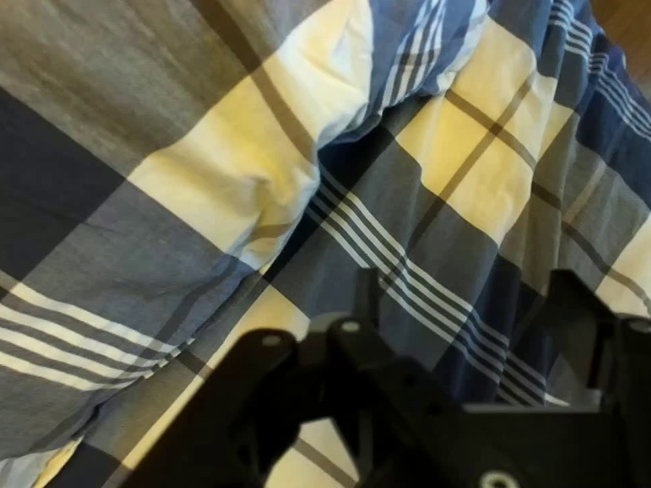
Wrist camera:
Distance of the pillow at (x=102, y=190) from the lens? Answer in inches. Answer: 8.6 in
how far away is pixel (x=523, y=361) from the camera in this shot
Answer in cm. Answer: 44.7 cm
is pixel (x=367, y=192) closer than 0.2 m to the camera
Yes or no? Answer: no
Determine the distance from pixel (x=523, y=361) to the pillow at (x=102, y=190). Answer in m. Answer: 0.382 m
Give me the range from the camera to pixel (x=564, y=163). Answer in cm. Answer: 45.3 cm
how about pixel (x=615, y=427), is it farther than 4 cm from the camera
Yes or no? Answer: yes
